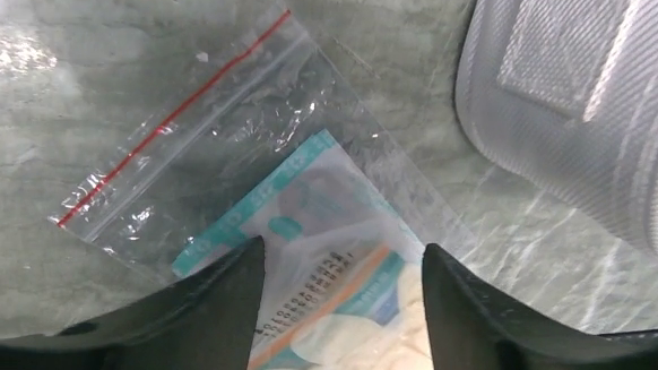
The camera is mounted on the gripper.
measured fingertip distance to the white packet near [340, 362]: 7 cm
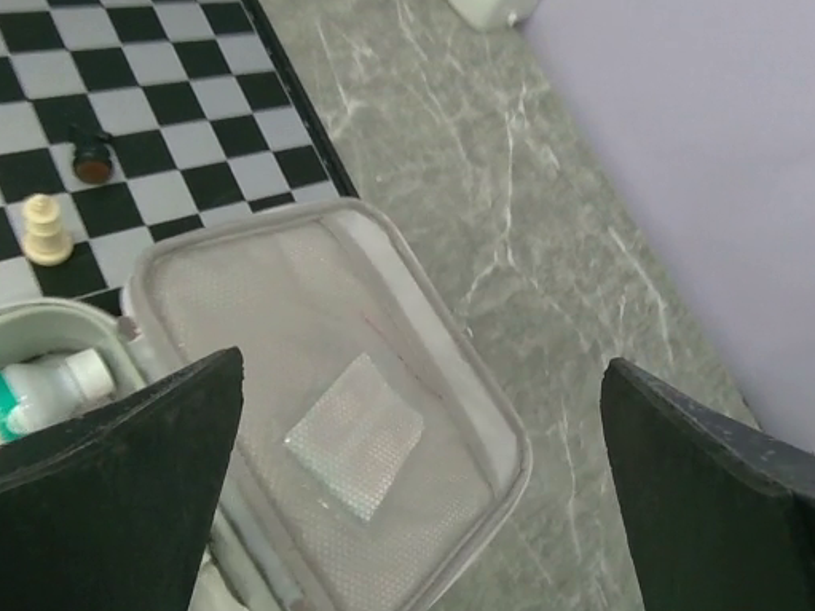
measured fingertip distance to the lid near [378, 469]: 24 cm
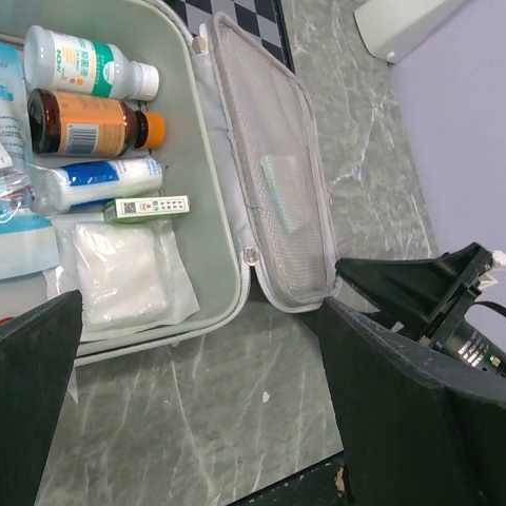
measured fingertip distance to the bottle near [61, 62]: 23 cm
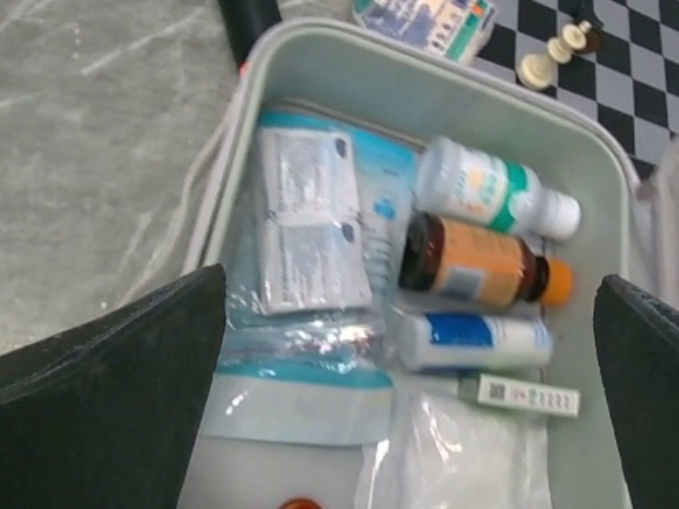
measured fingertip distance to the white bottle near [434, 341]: 18 cm
